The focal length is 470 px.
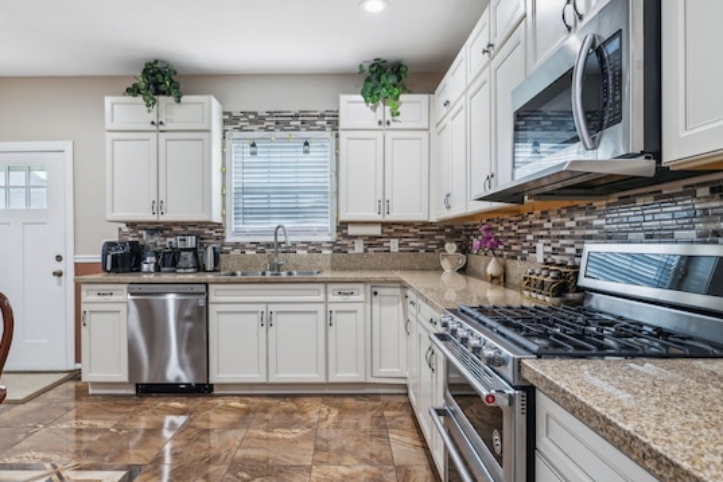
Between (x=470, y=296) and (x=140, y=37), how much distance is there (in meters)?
2.89

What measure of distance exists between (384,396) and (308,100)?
8.28 feet

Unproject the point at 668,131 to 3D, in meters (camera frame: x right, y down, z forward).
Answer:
(0.71, -0.25, 1.13)

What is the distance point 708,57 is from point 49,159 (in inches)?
182

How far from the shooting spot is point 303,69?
3.96 meters

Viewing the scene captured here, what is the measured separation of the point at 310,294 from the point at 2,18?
274cm

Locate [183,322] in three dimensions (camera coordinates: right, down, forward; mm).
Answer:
(-1310, 600, 3397)

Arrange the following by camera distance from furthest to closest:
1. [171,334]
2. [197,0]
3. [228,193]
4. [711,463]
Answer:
[228,193]
[171,334]
[197,0]
[711,463]

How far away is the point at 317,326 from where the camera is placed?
3474mm

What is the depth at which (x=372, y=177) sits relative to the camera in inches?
149

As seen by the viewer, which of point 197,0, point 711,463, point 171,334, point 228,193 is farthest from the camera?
point 228,193

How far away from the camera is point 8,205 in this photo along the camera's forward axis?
404 centimetres

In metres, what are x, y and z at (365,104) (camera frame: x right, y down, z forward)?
(0.03, -1.09, 3.77)

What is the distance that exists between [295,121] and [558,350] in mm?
3382

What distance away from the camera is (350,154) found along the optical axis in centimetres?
376

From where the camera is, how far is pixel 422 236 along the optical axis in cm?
404

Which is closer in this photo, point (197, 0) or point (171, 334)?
point (197, 0)

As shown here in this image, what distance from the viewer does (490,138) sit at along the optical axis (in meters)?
2.36

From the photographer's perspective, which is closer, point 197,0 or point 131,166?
point 197,0

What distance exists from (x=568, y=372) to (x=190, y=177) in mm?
3365

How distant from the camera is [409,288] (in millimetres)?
3061

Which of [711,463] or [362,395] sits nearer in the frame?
[711,463]

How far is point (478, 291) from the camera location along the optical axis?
2521mm
